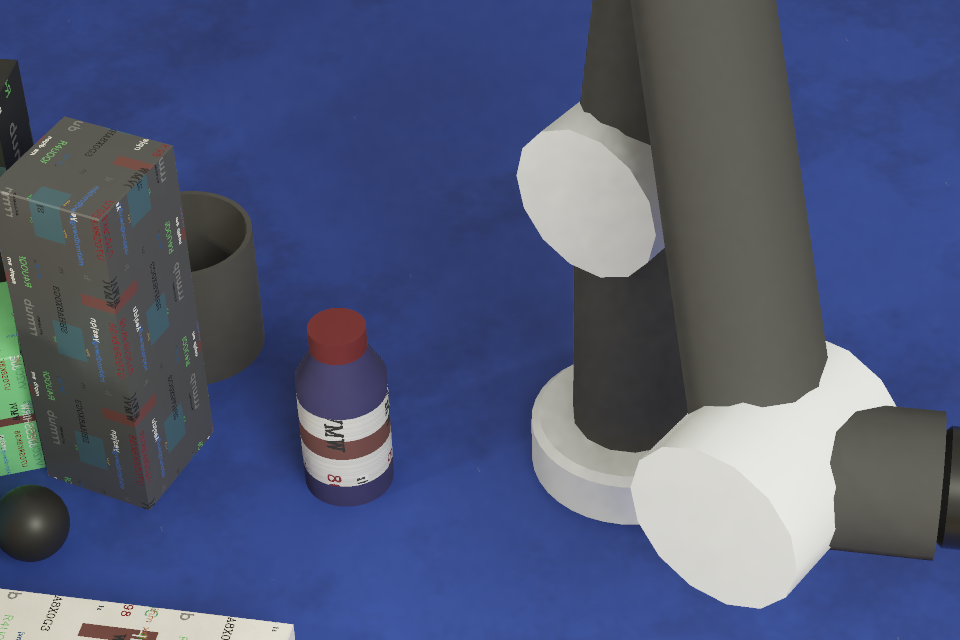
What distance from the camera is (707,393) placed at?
88.7cm

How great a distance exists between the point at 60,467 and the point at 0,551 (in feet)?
0.190

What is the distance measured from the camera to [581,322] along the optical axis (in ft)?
3.569

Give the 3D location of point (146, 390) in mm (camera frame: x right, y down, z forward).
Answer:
(-171, 36, 1108)

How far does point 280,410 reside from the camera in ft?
3.956

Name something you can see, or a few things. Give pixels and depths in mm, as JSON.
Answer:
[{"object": "ball", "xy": [32, 523], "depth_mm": 1096}, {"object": "box", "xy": [105, 309], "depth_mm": 1060}]

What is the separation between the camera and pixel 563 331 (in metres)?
1.252

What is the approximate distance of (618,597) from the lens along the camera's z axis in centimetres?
109.2

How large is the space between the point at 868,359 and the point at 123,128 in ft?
1.696

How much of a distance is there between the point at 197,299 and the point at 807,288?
413 millimetres

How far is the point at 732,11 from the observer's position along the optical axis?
2.913ft

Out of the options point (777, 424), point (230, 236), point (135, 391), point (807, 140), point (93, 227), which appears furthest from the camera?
point (807, 140)

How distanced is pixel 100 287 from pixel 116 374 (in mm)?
57

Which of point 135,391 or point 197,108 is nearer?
point 135,391

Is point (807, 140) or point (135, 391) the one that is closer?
point (135, 391)

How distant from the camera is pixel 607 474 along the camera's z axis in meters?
1.111

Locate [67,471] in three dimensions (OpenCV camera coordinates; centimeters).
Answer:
(-22.2, 8.1, 115.8)

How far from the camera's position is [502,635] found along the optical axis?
1.075m
